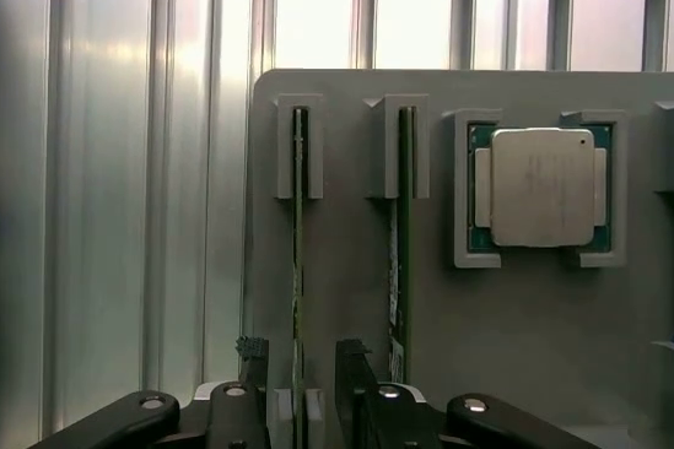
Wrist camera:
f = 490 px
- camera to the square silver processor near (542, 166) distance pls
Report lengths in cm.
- approximately 17.3cm
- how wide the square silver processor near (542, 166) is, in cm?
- approximately 3.9cm
